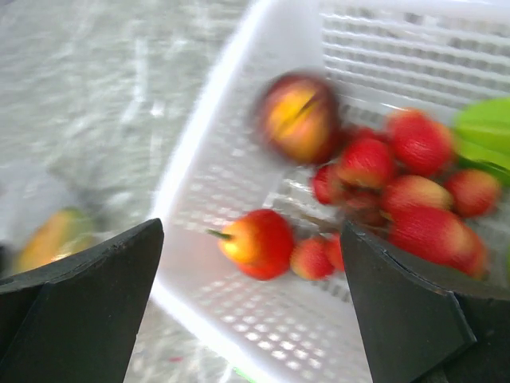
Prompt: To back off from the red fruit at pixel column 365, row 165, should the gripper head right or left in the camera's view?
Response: Left

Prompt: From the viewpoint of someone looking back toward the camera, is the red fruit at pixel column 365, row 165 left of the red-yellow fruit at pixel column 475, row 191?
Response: No

